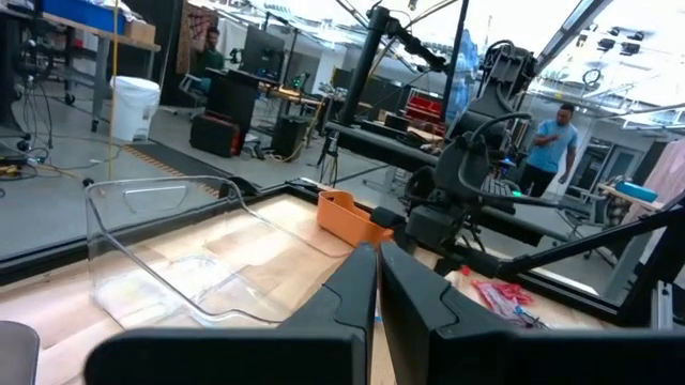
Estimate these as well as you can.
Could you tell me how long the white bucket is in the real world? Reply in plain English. 64.6 centimeters, roughly.
